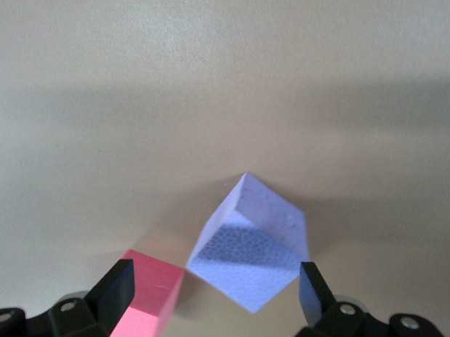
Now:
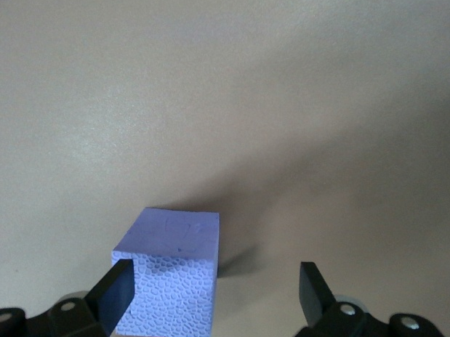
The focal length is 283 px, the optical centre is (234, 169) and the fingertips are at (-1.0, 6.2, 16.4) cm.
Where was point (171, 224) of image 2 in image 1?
[271, 205]
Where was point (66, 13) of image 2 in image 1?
out of view
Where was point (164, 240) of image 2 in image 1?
[270, 220]
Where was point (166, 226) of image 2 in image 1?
[269, 205]
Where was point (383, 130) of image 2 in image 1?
out of view
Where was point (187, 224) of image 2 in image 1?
[283, 212]
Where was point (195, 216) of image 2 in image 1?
[288, 206]
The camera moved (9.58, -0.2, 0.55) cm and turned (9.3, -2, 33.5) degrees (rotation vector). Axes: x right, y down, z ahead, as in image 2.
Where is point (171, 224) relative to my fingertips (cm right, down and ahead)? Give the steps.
Match in image 1: (271, 205)
Lens distortion: small
With the camera's turn undone = (271, 205) rotated by (-9.3, 2, -33.5) degrees = (309, 220)
Parallax in x = 309 − 171 = 138 px
Pixels from centre = 309 − 234 = 75 px
Depth = (focal length × move right − pixels from centre × move ahead) ÷ parallax = (283 × 9.58 − 75 × 0.55) ÷ 138 = (2711.14 − 41.25) ÷ 138 = 2669.89 ÷ 138 = 19.3 cm
Right of the camera = (x − centre x) × depth ÷ focal length = (171 − 234) × 19.3 ÷ 283 = -4.3 cm
Down from the camera = (y − centre y) × depth ÷ focal length = (224 − 169) × 19.3 ÷ 283 = 3.8 cm
From the fingertips = (right, down, depth) − fingertips = (-4.3, 3.8, 19.3) − (-1.0, 6.2, 16.4) = (-3.3, -2.4, 2.9) cm
Is that point where the fingertips would close? no
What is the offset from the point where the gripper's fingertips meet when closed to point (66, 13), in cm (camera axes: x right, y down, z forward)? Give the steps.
Match in image 1: out of view, so can't triangulate
Depth by eye ≈ 18.2 cm
Right of the camera ≈ -11.0 cm
Down from the camera ≈ -10.2 cm
From the fingertips = (right, down, depth) − fingertips = (-11.0, -10.2, 18.2) − (-1.0, 6.2, 16.4) = (-10.0, -16.4, 1.8) cm
Is that point where the fingertips would close? no
